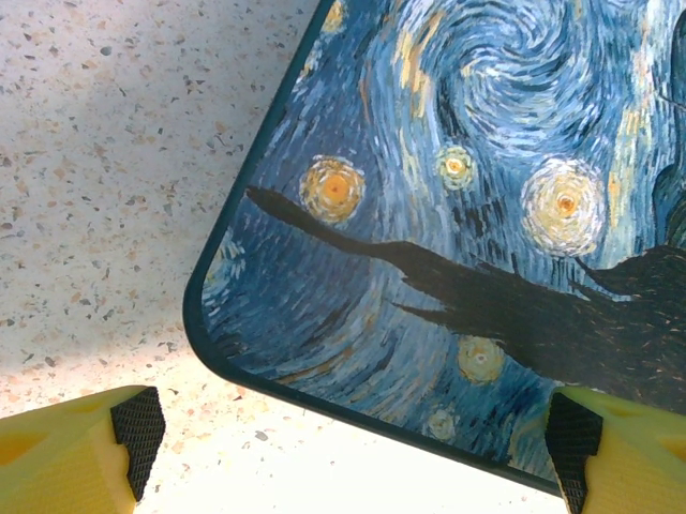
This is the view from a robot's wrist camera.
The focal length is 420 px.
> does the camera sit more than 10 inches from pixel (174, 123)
No
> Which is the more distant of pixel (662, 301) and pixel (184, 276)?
Pixel (184, 276)
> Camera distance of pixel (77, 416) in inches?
2.9 inches
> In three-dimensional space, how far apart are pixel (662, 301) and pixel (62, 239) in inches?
7.0 inches
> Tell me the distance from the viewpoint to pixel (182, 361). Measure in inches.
5.6 inches
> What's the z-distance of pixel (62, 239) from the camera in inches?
5.3 inches
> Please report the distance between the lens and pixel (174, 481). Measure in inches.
5.5 inches
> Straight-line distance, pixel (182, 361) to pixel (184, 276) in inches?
1.1 inches
